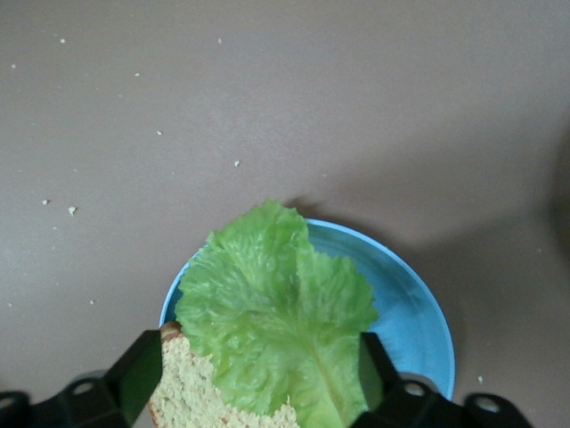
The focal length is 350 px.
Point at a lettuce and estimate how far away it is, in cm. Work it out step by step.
Location: (275, 312)
Edge pixels: (213, 372), (363, 276)
Span in the image = sqrt((363 - 213)^2 + (372 - 276)^2) = 178 px
Actual span ≈ 8.7 cm
Depth = focal length * actual span / span in the image = 350 * 8.7 / 178 = 17.1 cm
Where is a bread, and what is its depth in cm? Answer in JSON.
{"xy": [200, 392], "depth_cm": 20.8}
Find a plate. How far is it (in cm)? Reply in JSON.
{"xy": [415, 312], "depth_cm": 22.0}
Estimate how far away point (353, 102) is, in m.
0.217
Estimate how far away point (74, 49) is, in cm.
24.6
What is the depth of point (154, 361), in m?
0.141
